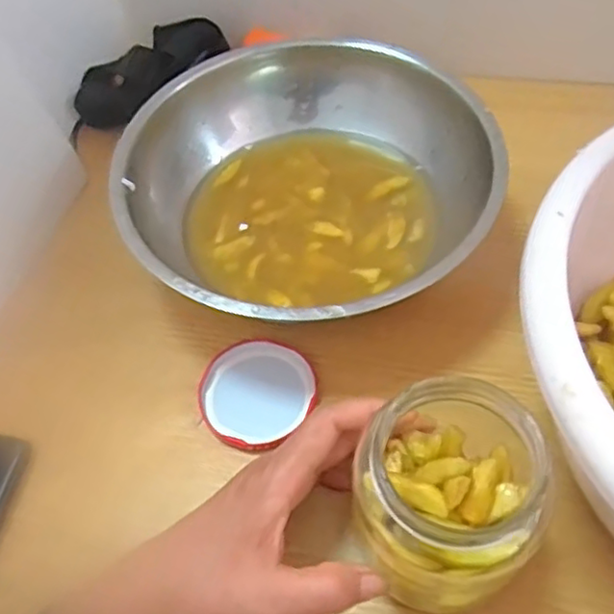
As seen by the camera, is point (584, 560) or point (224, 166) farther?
point (224, 166)

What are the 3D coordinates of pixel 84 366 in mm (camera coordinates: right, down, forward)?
(-146, 39, 426)

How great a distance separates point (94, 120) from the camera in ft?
1.892

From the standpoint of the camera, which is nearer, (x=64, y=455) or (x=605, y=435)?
(x=605, y=435)

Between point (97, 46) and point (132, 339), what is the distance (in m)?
0.273

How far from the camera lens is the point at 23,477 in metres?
0.382

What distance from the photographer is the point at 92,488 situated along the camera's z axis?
37.7 cm

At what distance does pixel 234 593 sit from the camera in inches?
10.73

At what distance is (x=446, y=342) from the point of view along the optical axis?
42.1cm

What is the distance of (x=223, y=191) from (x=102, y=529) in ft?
0.812

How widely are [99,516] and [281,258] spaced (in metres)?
0.197

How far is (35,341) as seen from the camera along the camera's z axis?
1.433ft

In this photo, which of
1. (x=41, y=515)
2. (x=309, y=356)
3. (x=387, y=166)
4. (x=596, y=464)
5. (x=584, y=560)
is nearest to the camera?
(x=596, y=464)

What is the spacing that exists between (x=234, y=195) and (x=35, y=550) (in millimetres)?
267

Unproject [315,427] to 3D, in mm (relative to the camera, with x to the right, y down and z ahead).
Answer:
(4, 58, 313)

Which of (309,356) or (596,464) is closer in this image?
(596,464)

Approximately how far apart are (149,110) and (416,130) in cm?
18.9

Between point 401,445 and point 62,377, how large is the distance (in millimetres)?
229

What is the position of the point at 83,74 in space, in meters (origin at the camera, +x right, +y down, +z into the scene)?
(-0.186, -0.194, 0.542)

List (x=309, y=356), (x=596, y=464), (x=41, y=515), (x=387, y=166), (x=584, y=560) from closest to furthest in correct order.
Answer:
(x=596, y=464) < (x=584, y=560) < (x=41, y=515) < (x=309, y=356) < (x=387, y=166)

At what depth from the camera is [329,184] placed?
479 millimetres

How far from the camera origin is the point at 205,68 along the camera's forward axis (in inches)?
18.53

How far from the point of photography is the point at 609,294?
1.257 feet
